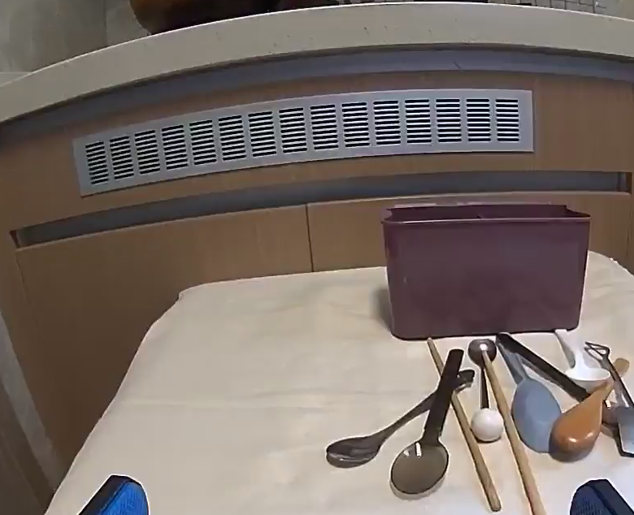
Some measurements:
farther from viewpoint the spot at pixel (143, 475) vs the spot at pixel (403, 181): The spot at pixel (403, 181)
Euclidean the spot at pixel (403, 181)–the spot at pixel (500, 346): 10.8 in
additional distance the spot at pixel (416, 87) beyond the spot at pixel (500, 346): 6.8 in
